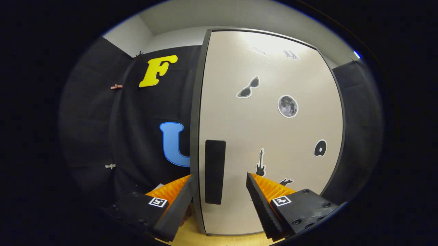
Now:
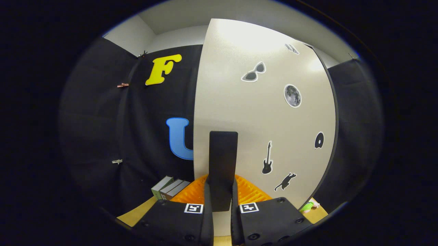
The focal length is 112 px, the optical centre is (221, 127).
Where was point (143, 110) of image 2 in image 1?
[136, 114]
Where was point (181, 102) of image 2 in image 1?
[176, 106]
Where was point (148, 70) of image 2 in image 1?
[143, 71]
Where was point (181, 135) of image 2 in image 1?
[175, 141]
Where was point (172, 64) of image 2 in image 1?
[168, 65]
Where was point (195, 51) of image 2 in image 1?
[192, 52]
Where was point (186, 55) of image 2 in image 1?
[182, 56]
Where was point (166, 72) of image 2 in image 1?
[161, 74]
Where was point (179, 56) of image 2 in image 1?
[175, 57]
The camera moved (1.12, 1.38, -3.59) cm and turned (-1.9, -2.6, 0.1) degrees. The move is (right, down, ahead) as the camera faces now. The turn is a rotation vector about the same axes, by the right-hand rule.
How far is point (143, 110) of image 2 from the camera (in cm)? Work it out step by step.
Same point in image 1: (136, 114)
Lens distortion: too large to triangulate
Depth by eye ≈ 67.0 cm
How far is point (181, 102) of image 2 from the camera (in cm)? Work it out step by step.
Same point in image 1: (176, 106)
Lens distortion: too large to triangulate
Depth by eye ≈ 67.7 cm
